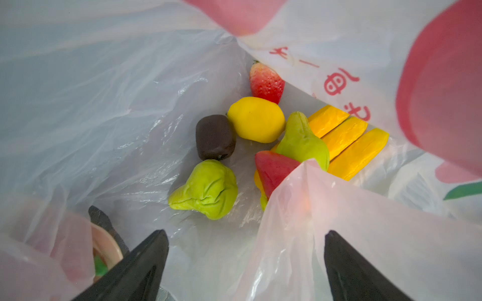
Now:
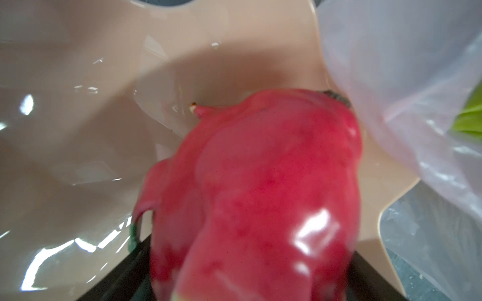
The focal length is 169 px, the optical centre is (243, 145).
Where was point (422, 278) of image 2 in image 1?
out of view
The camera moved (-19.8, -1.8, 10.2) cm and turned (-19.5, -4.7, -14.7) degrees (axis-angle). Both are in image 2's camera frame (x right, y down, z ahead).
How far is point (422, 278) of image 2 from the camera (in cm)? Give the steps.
Same point in image 1: out of view, so can't triangulate
Depth by eye ≈ 18.7 cm
